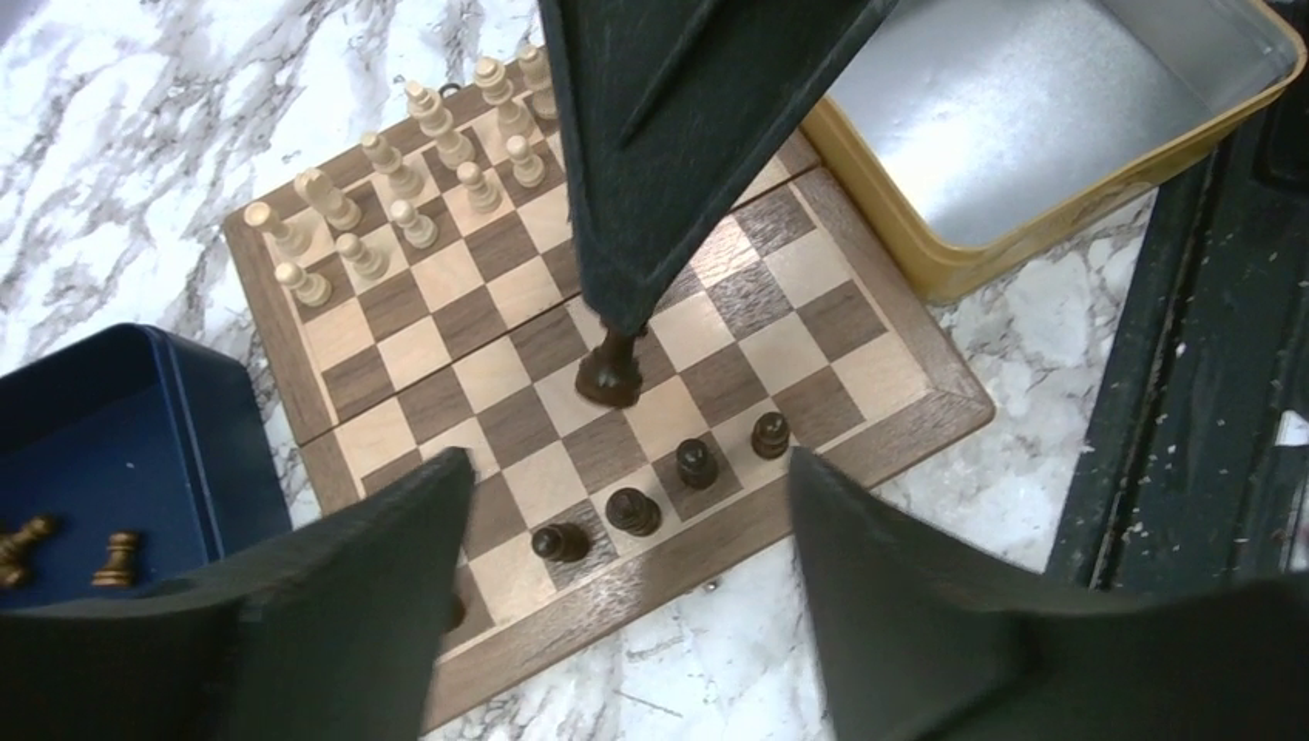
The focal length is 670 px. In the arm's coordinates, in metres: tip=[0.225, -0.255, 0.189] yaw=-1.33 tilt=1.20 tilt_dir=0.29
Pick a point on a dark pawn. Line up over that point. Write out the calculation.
Dark pawn: pixel (633, 516)
Going straight down, the gripper lands at: (689, 530)
Offset right in the image ≈ -0.020 m
Offset up in the image ≈ 0.004 m
Image right, in the arm's axes = (cos(yaw), sin(yaw)) = (cos(-1.33), sin(-1.33)) = (0.238, -0.971)
Image up, in the arm's axes = (-sin(yaw), cos(yaw)) = (0.971, 0.238)
Move = offset right × image right + offset up × image up = -0.020 × (0.238, -0.971) + 0.004 × (0.971, 0.238) = (-0.001, 0.020) m
New position = tip + move = (0.225, -0.255) + (-0.001, 0.020) = (0.224, -0.235) m
Length of the move = √((-0.001)² + 0.020²) = 0.02002 m
Lined up before moving (within 0.02 m)? 0.02002 ≥ 0.02, so no
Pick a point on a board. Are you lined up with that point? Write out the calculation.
Board: pixel (792, 328)
Going straight down, the gripper lands at: (689, 530)
Offset right in the image ≈ 0.050 m
Offset up in the image ≈ 0.090 m
Image right, in the arm's axes = (cos(yaw), sin(yaw)) = (cos(-1.33), sin(-1.33)) = (0.238, -0.971)
Image up, in the arm's axes = (-sin(yaw), cos(yaw)) = (0.971, 0.238)
Move = offset right × image right + offset up × image up = 0.050 × (0.238, -0.971) + 0.090 × (0.971, 0.238) = (0.099, -0.027) m
New position = tip + move = (0.225, -0.255) + (0.099, -0.027) = (0.324, -0.282) m
Length of the move = √(0.099² + (-0.027)²) = 0.103 m
Lined up (within 0.02 m)? 0.103 ≥ 0.02, so no
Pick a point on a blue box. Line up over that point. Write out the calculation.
Blue box: pixel (133, 443)
Going straight down, the gripper lands at: (689, 530)
Offset right in the image ≈ -0.301 m
Offset up in the image ≈ 0.053 m
Image right, in the arm's axes = (cos(yaw), sin(yaw)) = (cos(-1.33), sin(-1.33)) = (0.238, -0.971)
Image up, in the arm's axes = (-sin(yaw), cos(yaw)) = (0.971, 0.238)
Move = offset right × image right + offset up × image up = -0.301 × (0.238, -0.971) + 0.053 × (0.971, 0.238) = (-0.020, 0.305) m
New position = tip + move = (0.225, -0.255) + (-0.020, 0.305) = (0.205, 0.050) m
Length of the move = √((-0.020)² + 0.305²) = 0.306 m
Lined up before moving (within 0.02 m)? 0.306 ≥ 0.02, so no
